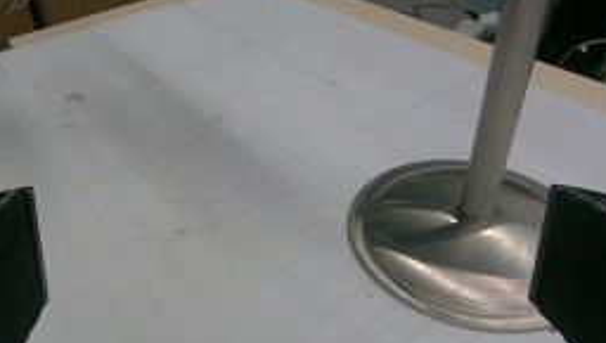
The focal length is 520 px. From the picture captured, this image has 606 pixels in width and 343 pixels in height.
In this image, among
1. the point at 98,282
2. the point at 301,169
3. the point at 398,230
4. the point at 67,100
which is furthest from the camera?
the point at 67,100

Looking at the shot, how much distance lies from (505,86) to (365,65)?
0.27 metres

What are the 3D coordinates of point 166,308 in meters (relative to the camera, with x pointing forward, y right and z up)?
(0.284, -0.078, -0.078)

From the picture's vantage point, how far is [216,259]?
316 mm

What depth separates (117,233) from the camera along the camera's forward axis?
1.092 feet

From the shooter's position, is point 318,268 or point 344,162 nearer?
point 318,268

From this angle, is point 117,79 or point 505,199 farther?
point 117,79

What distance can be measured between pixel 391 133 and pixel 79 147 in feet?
0.85

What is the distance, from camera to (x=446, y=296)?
290 millimetres

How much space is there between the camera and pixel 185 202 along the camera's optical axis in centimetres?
35.8

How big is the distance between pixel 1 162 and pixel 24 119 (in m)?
0.07

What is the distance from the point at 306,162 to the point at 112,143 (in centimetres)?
16.5

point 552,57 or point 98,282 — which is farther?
point 552,57

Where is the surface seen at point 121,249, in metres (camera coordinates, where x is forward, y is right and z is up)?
(0.321, -0.118, -0.051)

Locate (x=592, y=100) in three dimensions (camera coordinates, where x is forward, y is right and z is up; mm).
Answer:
(473, 242, 60)

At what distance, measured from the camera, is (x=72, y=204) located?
35.6 centimetres

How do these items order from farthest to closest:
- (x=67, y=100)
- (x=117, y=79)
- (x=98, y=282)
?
(x=117, y=79)
(x=67, y=100)
(x=98, y=282)

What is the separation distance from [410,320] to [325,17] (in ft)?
1.44

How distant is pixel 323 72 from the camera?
515 mm

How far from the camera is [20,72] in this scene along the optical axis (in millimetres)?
533

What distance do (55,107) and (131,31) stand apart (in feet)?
0.60

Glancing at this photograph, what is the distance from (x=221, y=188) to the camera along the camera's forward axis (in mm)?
372

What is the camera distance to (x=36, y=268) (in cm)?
7.5
